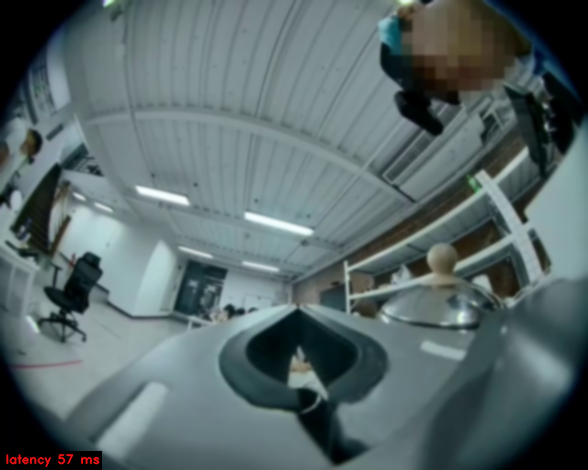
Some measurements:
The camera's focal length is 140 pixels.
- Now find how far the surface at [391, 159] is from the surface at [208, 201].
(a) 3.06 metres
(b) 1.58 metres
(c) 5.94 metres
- a
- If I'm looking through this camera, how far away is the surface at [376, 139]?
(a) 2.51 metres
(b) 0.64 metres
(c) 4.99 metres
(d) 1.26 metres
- d
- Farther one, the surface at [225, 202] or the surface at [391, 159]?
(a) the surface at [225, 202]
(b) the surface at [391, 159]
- a
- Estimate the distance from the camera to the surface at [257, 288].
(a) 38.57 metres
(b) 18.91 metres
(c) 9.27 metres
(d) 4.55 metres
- d
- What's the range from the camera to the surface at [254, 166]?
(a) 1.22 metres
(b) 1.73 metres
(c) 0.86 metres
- b
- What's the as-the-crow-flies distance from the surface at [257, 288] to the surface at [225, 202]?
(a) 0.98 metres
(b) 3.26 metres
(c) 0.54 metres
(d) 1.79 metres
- b
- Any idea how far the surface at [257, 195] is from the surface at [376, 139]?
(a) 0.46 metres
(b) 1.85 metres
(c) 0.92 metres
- b
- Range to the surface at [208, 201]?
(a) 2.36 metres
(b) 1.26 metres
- a
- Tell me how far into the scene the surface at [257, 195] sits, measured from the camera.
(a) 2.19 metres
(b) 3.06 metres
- a
